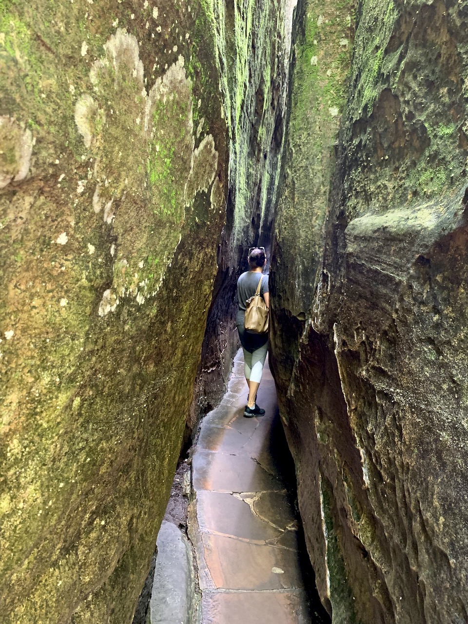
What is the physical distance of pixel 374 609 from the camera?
153 centimetres

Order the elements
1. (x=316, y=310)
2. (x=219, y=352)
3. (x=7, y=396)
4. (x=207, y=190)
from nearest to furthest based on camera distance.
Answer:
(x=7, y=396) < (x=207, y=190) < (x=316, y=310) < (x=219, y=352)

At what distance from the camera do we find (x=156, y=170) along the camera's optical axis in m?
1.25

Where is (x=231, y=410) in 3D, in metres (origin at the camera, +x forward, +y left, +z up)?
(4.79, 0.03, -1.21)

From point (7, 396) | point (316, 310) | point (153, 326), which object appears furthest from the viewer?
point (316, 310)

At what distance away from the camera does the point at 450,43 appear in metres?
1.45

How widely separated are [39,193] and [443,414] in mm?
1227

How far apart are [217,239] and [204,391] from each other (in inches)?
111

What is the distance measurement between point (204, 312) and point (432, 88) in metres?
1.35

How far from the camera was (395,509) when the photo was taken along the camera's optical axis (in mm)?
1424

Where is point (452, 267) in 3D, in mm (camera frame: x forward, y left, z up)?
(1217, -685, 138)

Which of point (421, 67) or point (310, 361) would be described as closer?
point (421, 67)

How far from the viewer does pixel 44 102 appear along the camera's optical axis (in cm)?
79

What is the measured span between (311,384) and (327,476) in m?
0.61

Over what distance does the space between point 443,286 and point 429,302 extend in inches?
2.8

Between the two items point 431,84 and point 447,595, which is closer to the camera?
point 447,595

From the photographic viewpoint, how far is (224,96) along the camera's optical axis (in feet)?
6.30

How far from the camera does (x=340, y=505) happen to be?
6.55ft

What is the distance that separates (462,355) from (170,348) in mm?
1032

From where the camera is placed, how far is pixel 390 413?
1.48 m

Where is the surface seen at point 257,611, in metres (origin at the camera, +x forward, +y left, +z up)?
(2.26, -0.14, -1.74)

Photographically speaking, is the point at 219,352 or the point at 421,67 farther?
the point at 219,352

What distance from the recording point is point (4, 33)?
0.71 meters
